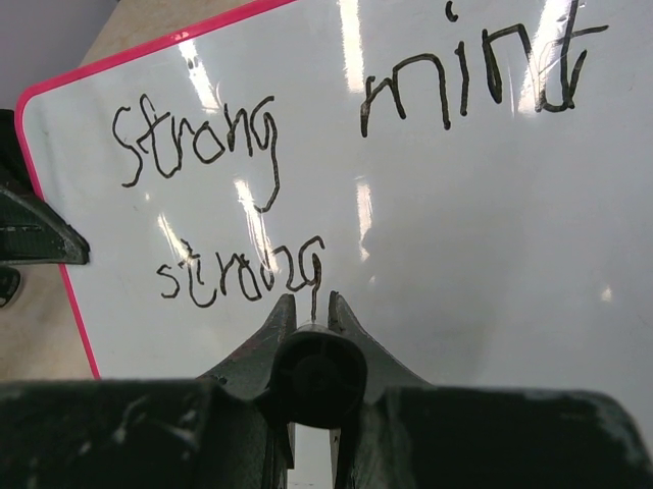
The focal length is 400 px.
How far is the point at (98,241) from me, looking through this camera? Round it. Somewhere near 26 centimeters.
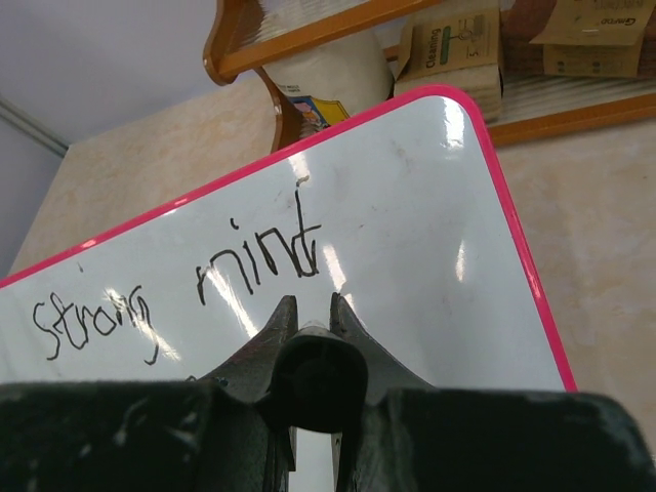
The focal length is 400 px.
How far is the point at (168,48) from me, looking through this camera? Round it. Somewhere near 66 centimeters.
